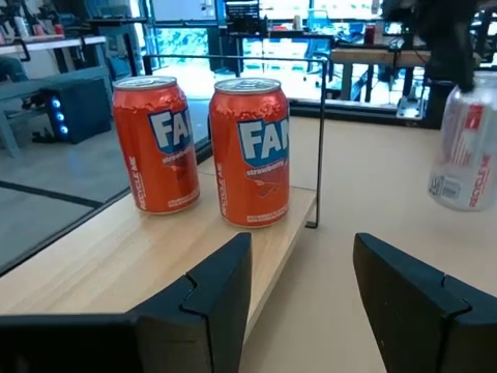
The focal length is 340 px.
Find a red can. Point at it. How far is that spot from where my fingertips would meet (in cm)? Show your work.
Where the fingertips would meet: at (303, 249), depth: about 11.0 cm
Red can: at (150, 108), depth: about 27.9 cm
Ahead = object depth - fingertip depth = 27.9 - 11.0 = 16.9 cm
Right of the fingertips: about -11.2 cm
Down from the fingertips: about -8.8 cm
Total distance = sqrt(ahead^2 + right^2 + down^2) = sqrt(16.9^2 + (-11.2)^2 + (-8.8)^2) = 22.1 cm
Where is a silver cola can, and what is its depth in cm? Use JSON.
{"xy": [484, 112], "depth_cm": 27.6}
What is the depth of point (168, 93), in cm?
28.7
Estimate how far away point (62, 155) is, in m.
2.75
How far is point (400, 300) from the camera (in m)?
0.07
